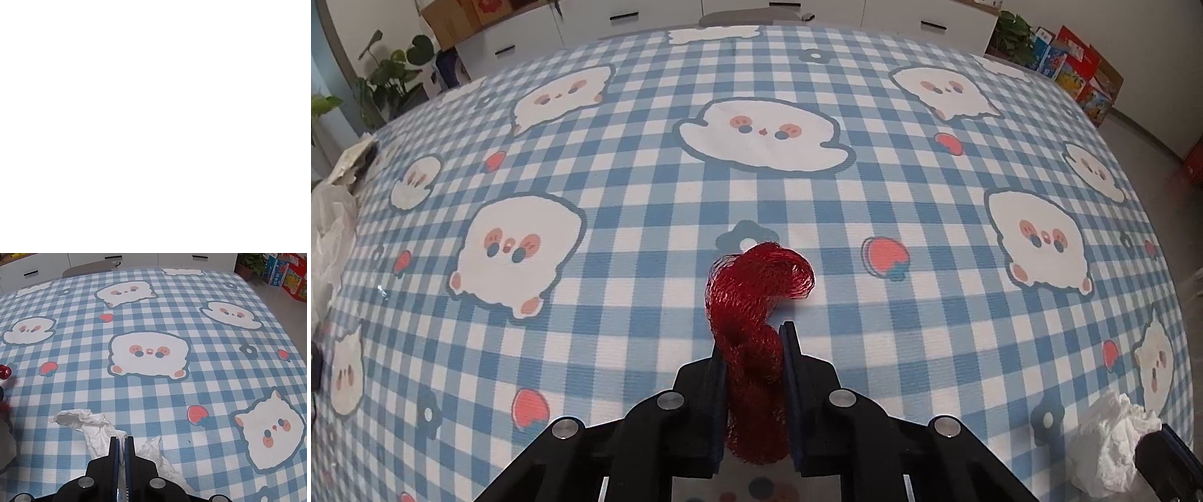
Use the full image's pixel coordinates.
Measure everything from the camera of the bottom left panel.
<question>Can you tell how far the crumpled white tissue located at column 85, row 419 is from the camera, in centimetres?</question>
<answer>Approximately 13.4 centimetres</answer>
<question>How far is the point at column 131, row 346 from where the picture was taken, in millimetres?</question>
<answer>Approximately 257 millimetres</answer>
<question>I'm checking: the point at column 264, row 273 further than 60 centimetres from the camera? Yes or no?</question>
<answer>Yes</answer>
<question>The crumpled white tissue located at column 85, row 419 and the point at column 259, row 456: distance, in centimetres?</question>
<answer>Approximately 17.6 centimetres</answer>
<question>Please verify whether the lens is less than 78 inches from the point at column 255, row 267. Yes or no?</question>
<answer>Yes</answer>
